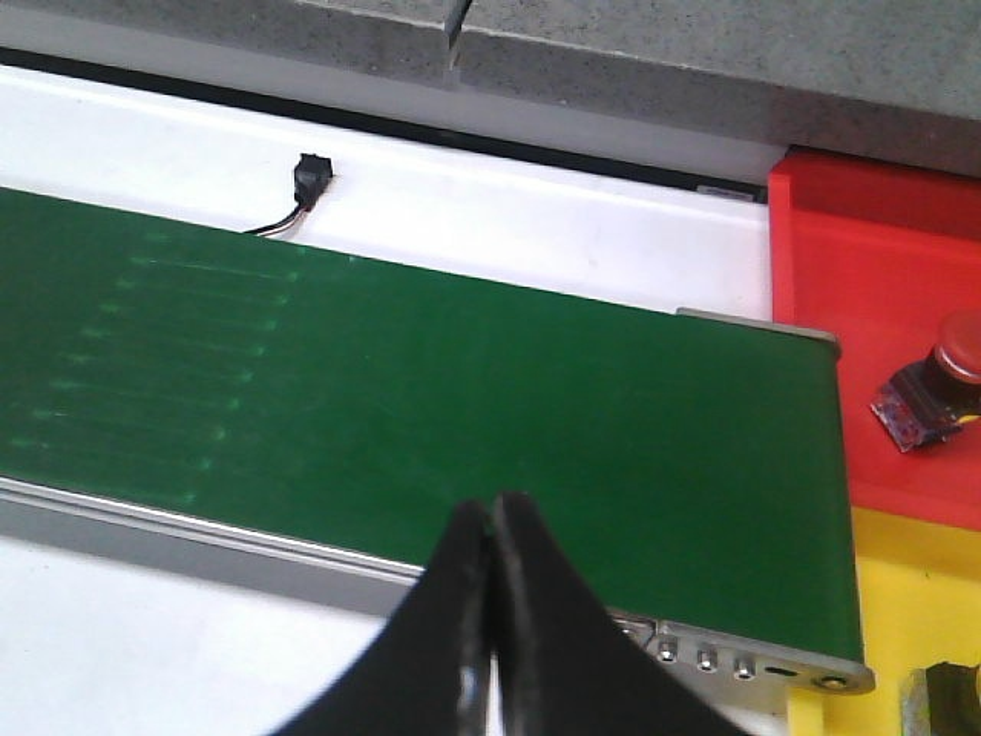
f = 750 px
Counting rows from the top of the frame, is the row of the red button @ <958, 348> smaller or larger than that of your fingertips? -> The row number is smaller for the red button @ <958, 348>.
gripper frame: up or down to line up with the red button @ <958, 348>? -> For pointing at the red button @ <958, 348>, the required vertical shift in the gripper frame is down.
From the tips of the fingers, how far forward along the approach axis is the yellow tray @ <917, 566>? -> Close to 0.210 m.
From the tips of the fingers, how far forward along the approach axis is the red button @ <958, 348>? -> Close to 0.236 m.
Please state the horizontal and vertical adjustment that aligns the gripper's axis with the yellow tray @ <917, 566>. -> It's 0.203 m right and 0.155 m down in the gripper's frame.
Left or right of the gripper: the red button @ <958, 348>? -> Right!
